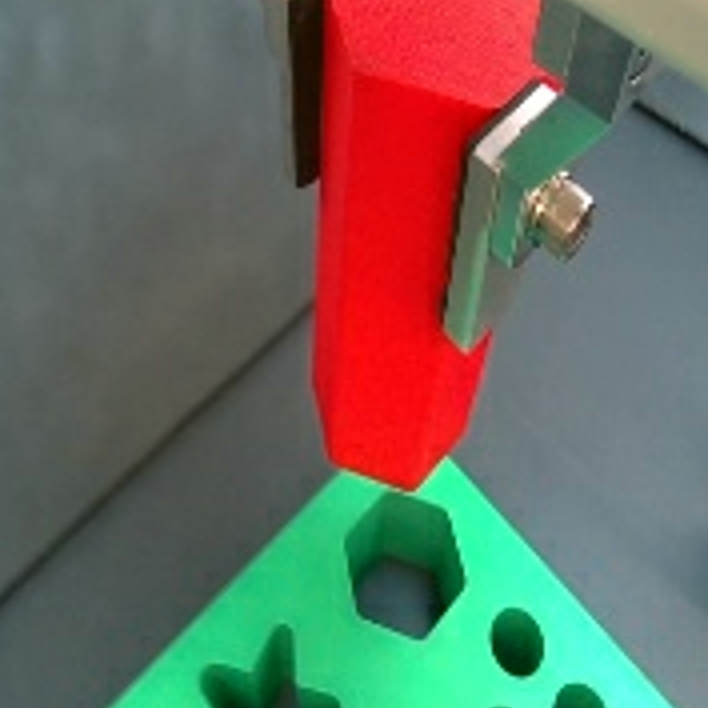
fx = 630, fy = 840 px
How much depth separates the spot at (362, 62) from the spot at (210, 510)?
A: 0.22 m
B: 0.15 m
A
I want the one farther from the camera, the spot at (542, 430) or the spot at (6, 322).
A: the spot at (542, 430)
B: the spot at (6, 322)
A
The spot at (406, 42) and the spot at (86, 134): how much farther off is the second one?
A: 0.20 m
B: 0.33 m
A
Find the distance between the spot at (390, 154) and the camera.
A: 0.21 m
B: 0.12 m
B
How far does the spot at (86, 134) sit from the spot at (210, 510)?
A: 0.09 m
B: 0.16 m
B
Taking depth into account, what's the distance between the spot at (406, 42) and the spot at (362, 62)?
0.01 m
